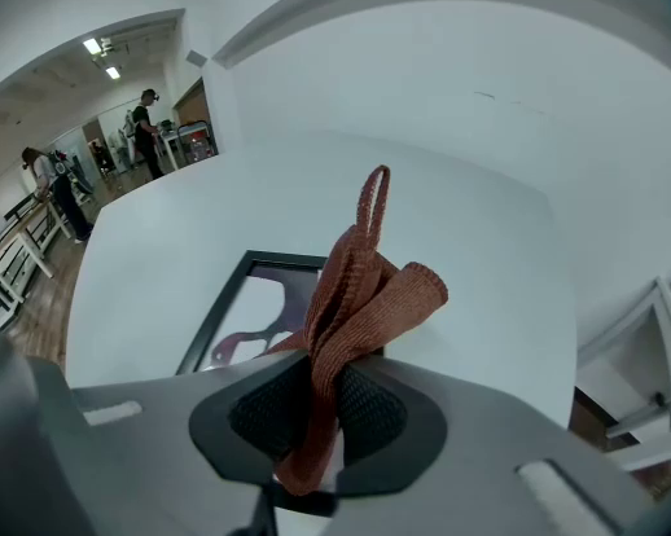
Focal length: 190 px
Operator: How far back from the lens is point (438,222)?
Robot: 278 millimetres
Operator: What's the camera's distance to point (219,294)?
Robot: 177 millimetres
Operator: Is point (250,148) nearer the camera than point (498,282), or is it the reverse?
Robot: point (498,282)
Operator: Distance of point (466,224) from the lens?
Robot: 277 millimetres
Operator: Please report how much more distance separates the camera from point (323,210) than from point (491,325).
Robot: 132 millimetres
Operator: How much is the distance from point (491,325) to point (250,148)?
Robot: 835 millimetres
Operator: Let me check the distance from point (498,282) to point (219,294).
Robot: 308 millimetres
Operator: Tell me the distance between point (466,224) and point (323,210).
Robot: 232 millimetres
